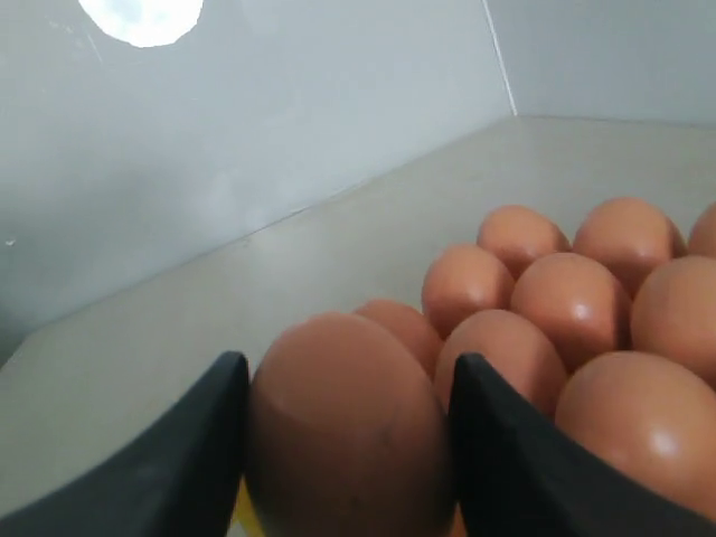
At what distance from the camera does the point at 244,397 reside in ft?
0.354

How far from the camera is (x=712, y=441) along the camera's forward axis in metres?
0.126

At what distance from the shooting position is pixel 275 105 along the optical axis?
682 mm

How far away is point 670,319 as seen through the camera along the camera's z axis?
0.529 ft

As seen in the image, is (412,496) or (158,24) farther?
(158,24)

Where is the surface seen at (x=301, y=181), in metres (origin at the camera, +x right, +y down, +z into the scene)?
(-0.071, -0.082, 0.719)

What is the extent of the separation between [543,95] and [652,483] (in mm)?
627

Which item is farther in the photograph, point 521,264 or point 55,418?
point 55,418

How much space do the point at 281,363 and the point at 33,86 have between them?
25.33 inches

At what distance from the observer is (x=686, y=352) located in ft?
0.513

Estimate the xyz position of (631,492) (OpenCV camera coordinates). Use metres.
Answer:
(0.035, 0.032, 0.071)

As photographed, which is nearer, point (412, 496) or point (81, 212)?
point (412, 496)

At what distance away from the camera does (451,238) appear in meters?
0.460

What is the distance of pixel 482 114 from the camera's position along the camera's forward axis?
2.469 feet

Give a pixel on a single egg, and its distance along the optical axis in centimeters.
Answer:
[341, 448], 9.0 centimeters

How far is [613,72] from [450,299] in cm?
42.6

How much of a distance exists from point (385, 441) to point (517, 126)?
69.1cm

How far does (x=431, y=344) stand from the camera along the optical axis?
0.705ft
